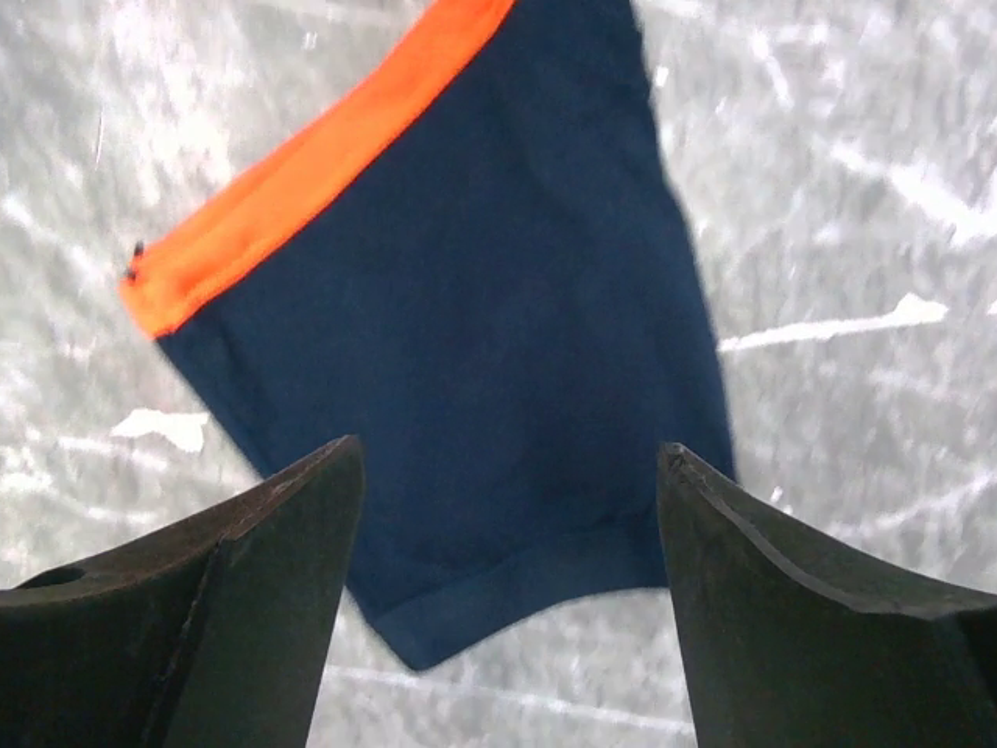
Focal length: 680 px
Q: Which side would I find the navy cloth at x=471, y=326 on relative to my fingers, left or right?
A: left
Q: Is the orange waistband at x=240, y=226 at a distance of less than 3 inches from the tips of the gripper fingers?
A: No
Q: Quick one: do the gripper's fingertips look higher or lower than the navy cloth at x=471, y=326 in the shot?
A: Lower
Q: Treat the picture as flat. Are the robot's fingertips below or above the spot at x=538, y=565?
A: Above
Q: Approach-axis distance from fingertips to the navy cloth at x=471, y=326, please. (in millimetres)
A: 87
